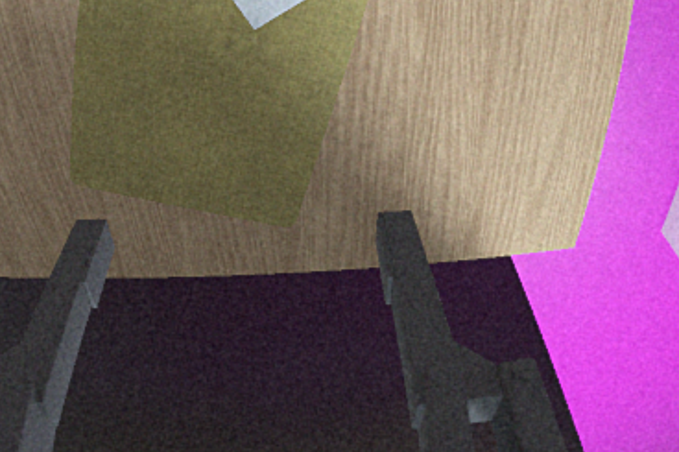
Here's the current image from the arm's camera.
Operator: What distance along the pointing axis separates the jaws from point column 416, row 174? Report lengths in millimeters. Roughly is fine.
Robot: 293
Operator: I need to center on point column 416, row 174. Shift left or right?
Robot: right
